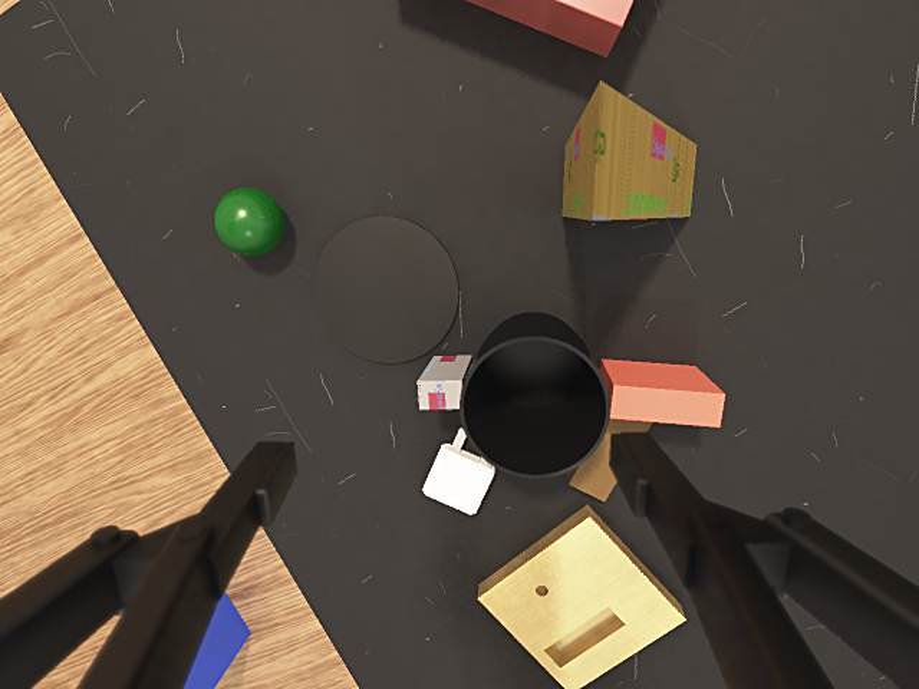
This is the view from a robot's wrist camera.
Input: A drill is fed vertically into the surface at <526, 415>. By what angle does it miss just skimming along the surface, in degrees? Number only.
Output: 5
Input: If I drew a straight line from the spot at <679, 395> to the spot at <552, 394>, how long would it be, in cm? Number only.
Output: 9.2
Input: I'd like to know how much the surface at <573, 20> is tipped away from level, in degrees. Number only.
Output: 90
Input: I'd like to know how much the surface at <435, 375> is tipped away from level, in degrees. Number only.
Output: 89
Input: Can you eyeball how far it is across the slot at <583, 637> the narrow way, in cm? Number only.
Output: 1.9
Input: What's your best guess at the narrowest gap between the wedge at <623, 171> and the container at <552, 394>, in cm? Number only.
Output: 5.9
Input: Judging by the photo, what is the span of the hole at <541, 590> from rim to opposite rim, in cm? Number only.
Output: 0.9
